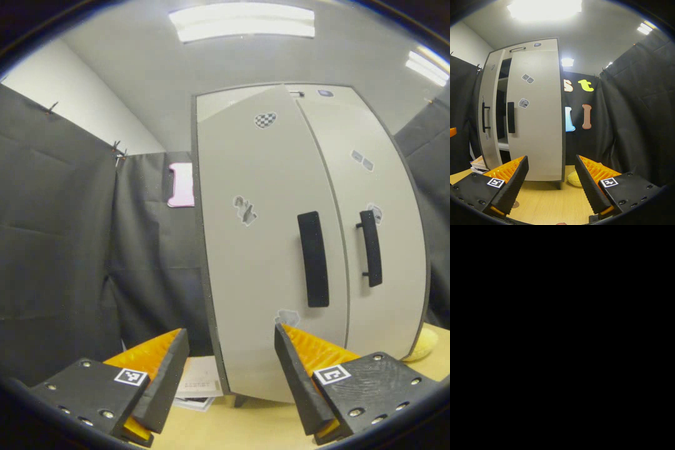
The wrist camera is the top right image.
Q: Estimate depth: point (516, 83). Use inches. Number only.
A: 15.4
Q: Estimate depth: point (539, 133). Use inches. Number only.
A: 15.6
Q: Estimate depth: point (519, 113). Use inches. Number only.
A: 15.2
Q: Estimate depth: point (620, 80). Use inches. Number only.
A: 37.5
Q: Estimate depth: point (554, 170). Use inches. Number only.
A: 15.6
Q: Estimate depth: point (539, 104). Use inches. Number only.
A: 16.0
